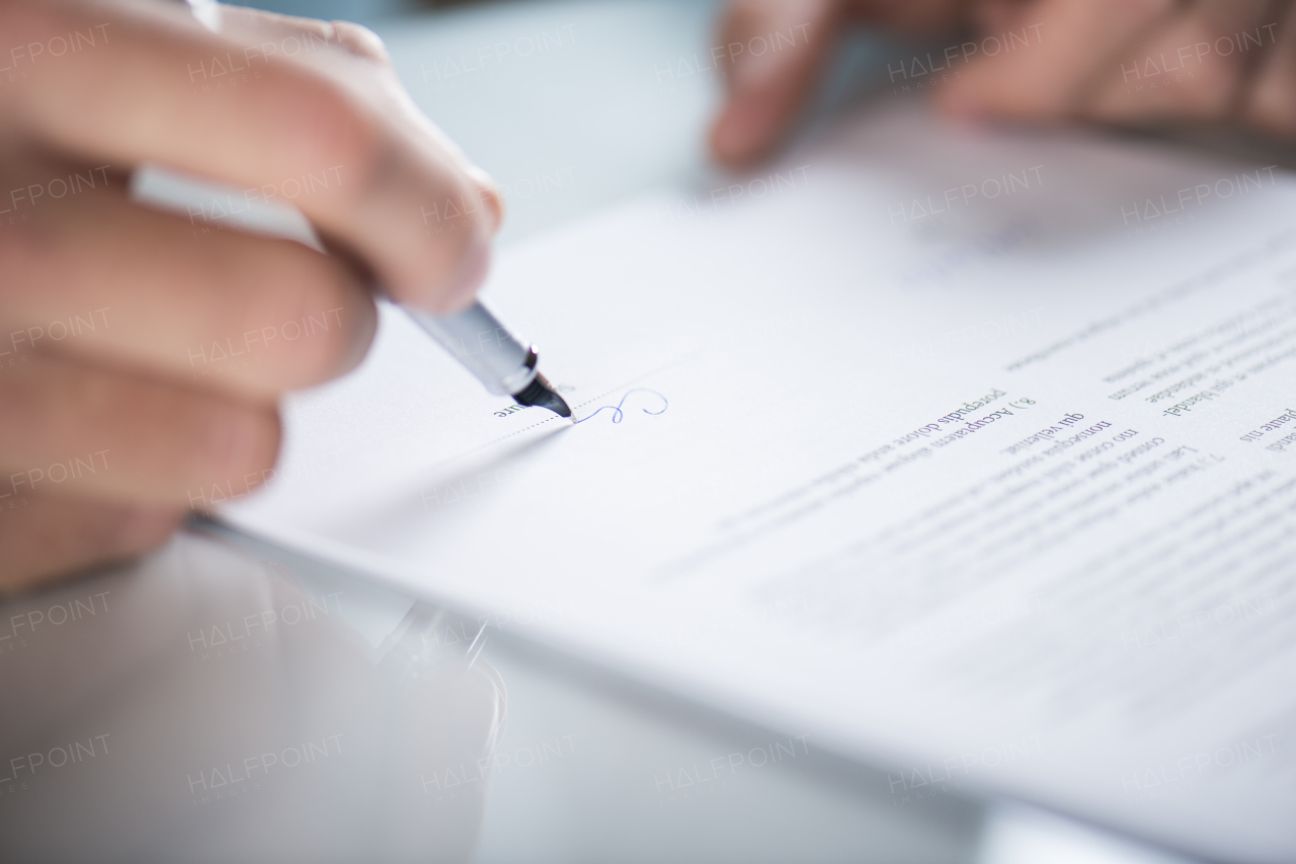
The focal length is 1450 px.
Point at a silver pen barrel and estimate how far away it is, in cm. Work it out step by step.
Location: (491, 355)
Edges: (402, 306), (570, 414)
Span in the image = √((570 − 402)² + (414 − 306)²) = 200 px
True span ≈ 2.8 cm
Depth = focal length × true span ÷ span in the image = 1450 × 2.8 ÷ 200 = 20.3 cm
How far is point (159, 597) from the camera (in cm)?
18.9
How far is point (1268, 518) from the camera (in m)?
0.19
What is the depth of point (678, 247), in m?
0.27
